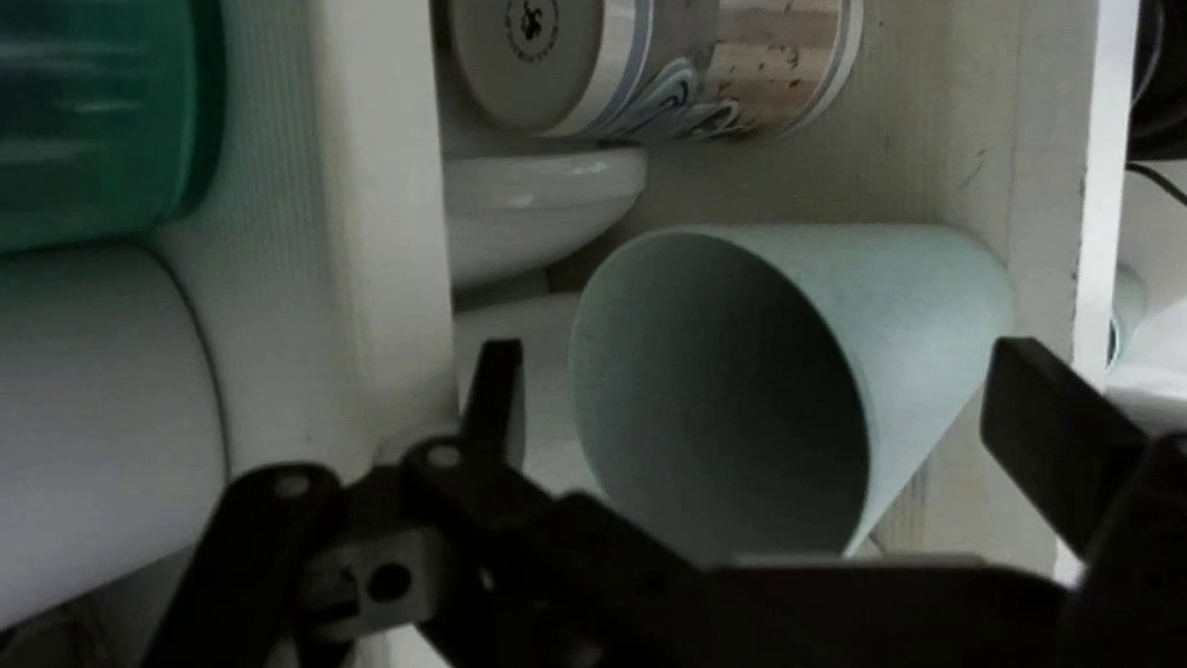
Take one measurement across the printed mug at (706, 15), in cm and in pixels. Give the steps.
Actual size ≈ 13.5 cm
Edge pixels: (446, 5), (861, 21)
Apparent size = √((861 - 446)² + (21 - 5)²) = 415 px
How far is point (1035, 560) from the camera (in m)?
0.280
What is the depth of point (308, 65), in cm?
12.7
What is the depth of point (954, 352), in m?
0.215
